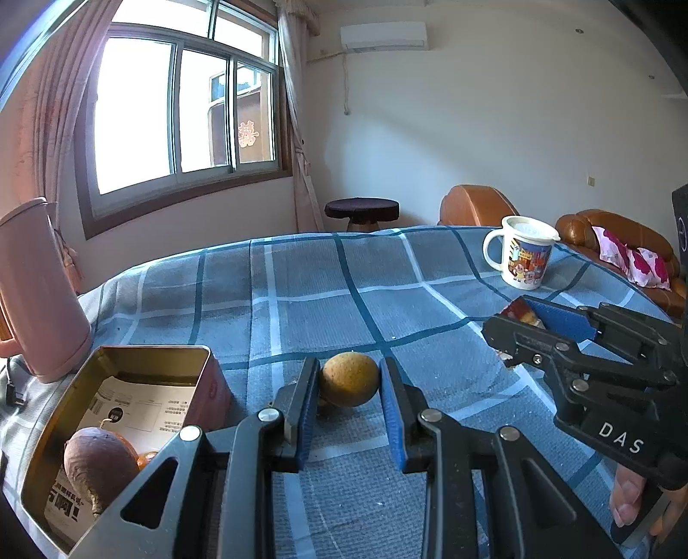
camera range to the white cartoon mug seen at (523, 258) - 33.0 centimetres.
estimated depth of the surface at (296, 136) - 203.9 centimetres.
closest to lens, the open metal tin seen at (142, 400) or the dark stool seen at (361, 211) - The open metal tin.
